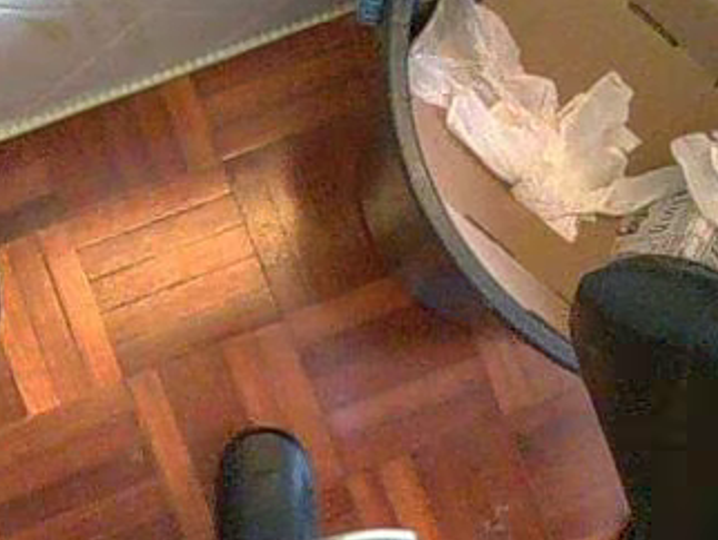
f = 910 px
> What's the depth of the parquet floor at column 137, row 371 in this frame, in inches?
The depth is 24.6 in.
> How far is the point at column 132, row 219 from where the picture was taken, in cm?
Roughly 63.3 cm.
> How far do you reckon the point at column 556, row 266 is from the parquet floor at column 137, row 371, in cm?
Approximately 29.2 cm.
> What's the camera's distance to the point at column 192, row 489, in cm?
I'd say 62.3 cm.
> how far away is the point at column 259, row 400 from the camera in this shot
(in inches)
Looks like 25.1 in.
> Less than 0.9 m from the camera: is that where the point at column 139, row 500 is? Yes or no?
Yes
